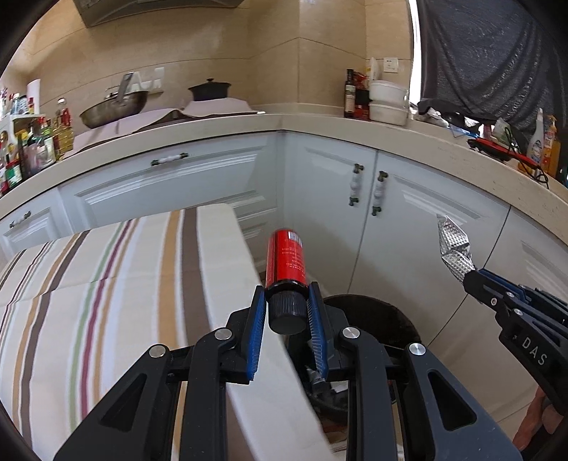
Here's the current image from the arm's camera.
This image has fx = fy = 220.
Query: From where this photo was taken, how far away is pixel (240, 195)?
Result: 30.8 inches
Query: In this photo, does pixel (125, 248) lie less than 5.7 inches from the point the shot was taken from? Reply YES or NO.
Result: NO
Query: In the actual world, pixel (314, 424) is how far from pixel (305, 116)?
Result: 27.7 inches
